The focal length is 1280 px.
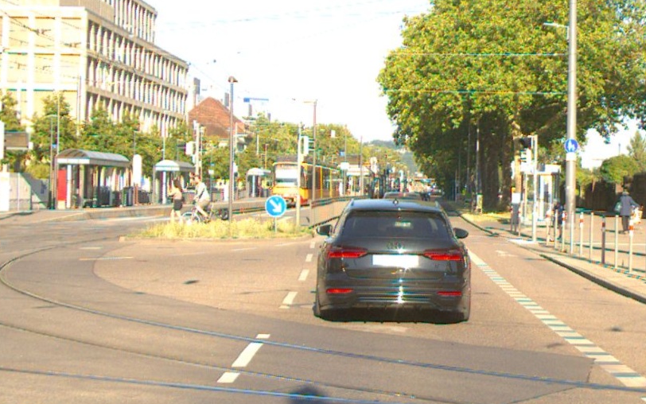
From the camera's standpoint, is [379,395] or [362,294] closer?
[379,395]

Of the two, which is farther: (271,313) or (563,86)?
(563,86)

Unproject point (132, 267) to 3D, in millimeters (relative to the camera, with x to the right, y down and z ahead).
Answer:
(-3695, 1211, 25686)

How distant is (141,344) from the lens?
12.8m

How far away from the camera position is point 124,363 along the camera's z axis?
1138cm

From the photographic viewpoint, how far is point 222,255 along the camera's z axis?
100 ft

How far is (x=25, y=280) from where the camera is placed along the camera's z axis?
21569 mm

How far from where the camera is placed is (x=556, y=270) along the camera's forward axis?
27533 millimetres

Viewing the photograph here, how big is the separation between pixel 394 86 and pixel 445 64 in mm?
4025

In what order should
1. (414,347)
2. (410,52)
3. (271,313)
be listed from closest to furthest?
(414,347) < (271,313) < (410,52)

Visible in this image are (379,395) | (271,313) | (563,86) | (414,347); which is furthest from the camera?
(563,86)

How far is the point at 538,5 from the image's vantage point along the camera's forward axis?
72527mm

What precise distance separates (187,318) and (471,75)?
2209 inches

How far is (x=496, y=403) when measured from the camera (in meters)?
9.31

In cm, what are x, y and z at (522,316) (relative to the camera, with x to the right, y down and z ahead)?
(257, 142, 1645)

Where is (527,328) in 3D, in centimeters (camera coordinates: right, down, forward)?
(238, 141, 1487)

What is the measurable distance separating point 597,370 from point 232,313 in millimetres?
6256

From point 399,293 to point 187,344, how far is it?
2661 millimetres

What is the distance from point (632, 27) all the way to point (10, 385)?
2601 inches

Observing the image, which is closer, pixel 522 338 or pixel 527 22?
pixel 522 338

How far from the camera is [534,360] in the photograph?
38.2 feet

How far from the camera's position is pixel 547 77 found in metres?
70.2

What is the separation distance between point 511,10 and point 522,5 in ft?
8.89
